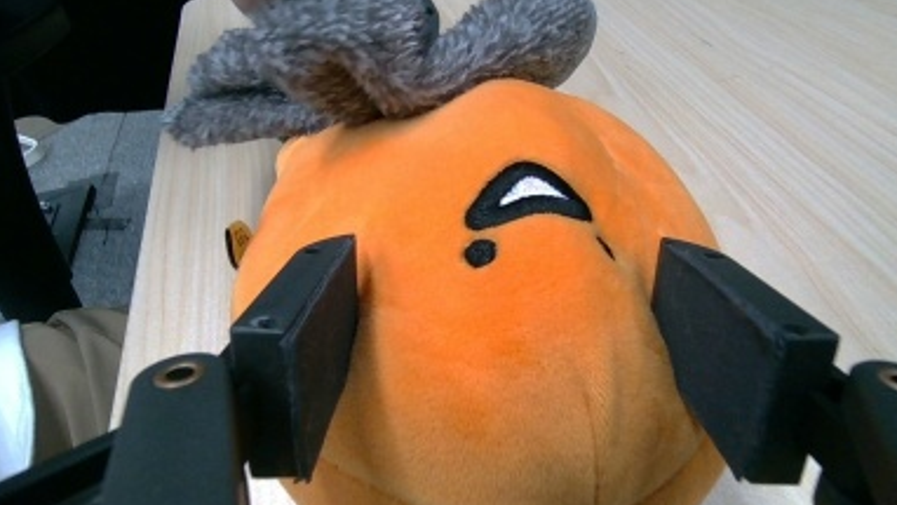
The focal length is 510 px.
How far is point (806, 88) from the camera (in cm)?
29.4
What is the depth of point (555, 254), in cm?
8.8
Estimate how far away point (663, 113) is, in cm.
28.2
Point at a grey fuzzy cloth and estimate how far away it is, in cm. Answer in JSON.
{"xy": [369, 48], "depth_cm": 13.1}
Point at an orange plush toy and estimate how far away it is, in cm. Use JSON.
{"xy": [487, 341], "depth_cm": 8.3}
